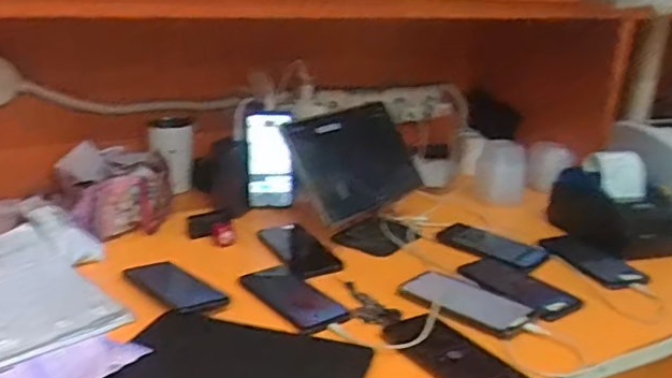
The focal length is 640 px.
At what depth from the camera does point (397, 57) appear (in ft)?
4.393

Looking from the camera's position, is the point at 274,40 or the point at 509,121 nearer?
the point at 274,40

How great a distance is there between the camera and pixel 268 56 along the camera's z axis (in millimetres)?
1282

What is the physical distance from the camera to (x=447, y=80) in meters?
1.334

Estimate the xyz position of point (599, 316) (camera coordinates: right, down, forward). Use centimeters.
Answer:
(33.6, 16.2, 81.1)

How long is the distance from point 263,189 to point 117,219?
0.261 m

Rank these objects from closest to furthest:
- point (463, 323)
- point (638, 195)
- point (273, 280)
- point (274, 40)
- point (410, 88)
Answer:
point (463, 323)
point (273, 280)
point (638, 195)
point (274, 40)
point (410, 88)

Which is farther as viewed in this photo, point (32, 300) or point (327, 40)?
point (327, 40)

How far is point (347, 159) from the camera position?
3.990 ft

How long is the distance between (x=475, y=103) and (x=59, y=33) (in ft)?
3.076

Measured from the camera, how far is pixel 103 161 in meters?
1.028

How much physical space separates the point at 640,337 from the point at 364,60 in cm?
81.3

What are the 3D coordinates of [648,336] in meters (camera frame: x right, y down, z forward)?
(0.405, 0.191, 0.823)

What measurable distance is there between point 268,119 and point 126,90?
455mm

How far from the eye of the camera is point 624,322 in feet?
2.675

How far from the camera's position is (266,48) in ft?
4.183

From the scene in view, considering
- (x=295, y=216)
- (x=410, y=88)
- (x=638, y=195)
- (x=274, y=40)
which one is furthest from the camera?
(x=410, y=88)

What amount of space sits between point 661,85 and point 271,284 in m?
1.232

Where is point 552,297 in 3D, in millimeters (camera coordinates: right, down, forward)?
(286, 144, 841)

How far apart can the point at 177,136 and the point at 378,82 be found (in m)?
0.494

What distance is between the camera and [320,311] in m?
0.797

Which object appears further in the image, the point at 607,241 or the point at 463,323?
the point at 607,241

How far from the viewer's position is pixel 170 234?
1.014 metres
